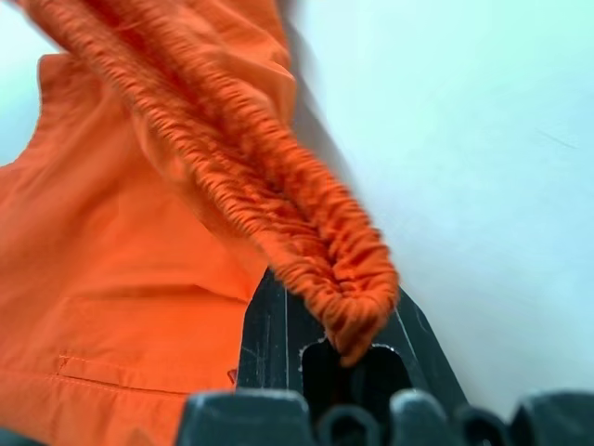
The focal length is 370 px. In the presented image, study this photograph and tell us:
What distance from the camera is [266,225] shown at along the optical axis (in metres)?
0.07

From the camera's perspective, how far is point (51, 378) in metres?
0.13

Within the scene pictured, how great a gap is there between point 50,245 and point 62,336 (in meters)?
0.05

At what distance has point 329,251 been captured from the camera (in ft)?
0.22

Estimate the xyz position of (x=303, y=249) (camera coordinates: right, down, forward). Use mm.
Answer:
(2, 5, 66)

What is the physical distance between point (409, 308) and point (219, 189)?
42mm

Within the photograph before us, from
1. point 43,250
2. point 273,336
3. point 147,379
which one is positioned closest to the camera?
point 273,336

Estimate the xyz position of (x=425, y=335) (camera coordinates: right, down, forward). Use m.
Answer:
(0.022, 0.019, 0.062)

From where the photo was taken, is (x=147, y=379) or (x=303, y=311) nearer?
(x=303, y=311)

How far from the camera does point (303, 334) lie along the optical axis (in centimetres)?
6.0

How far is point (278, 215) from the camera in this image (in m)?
0.07

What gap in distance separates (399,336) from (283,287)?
0.070 ft

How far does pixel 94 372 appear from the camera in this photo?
12.8 centimetres

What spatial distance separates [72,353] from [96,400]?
0.02 m

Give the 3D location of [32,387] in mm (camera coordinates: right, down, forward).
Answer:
(-95, 61, 134)

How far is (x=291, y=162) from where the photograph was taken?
2.76 inches

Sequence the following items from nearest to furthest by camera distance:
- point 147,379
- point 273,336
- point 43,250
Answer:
point 273,336 < point 147,379 < point 43,250

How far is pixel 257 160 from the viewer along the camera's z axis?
0.07 meters

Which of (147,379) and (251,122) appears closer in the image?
(251,122)

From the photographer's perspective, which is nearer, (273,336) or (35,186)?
(273,336)

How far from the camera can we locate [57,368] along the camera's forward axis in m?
0.13
